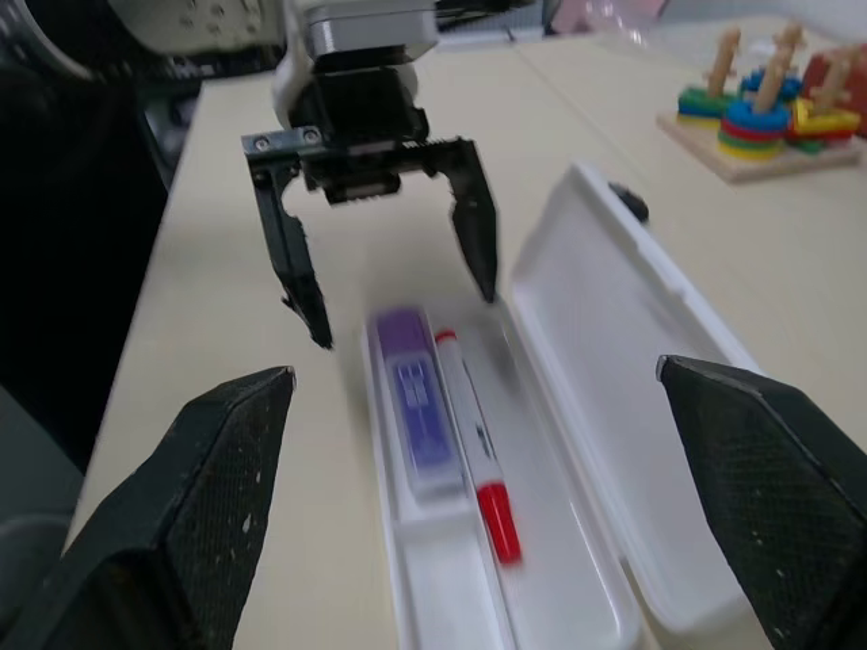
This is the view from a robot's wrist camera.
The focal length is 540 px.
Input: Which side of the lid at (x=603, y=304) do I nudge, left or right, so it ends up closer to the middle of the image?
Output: Right
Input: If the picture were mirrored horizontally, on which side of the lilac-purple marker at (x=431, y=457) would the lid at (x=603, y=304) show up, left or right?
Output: Left
